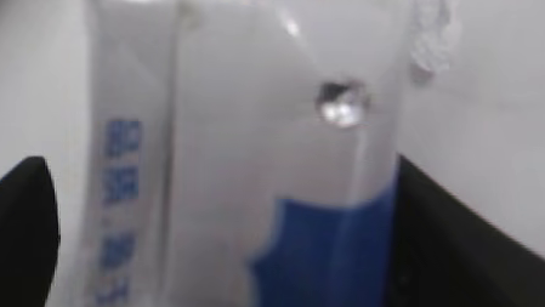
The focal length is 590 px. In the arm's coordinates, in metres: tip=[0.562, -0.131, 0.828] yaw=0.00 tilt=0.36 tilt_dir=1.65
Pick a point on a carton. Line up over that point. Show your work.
Carton: at (253, 211)
Where the gripper would land: (212, 204)
Gap right in the image ≈ 0.005 m
Gap up in the image ≈ 0.015 m
Image right, in the arm's axes = (cos(yaw), sin(yaw)) = (cos(0.00), sin(0.00)) = (1.000, 0.000)
Image up, in the arm's axes = (-sin(yaw), cos(yaw)) = (0.000, 1.000)
Move = gap right × image right + gap up × image up = 0.005 × (1.000, 0.000) + 0.015 × (0.000, 1.000) = (0.005, 0.015) m
Goal = tip + move = (0.562, -0.131) + (0.005, 0.015) = (0.567, -0.116) m
Length of the move = √(0.005² + 0.015²) = 0.016 m
Lined up before the move (within 0.02 m)? 0.016 < 0.02, so yes
